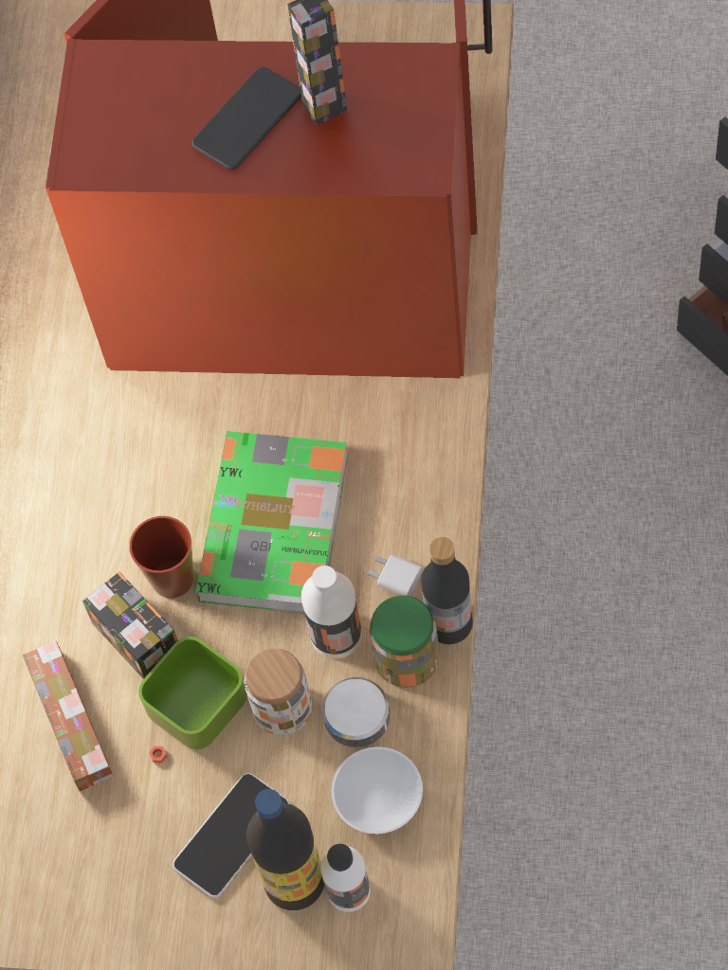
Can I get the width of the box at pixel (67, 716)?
0.05 metres
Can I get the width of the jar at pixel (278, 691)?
0.08 metres
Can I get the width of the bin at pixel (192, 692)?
0.12 metres
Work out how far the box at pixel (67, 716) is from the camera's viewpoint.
3.02 metres
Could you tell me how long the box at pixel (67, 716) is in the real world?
0.19 metres
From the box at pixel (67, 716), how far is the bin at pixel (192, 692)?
0.16 metres
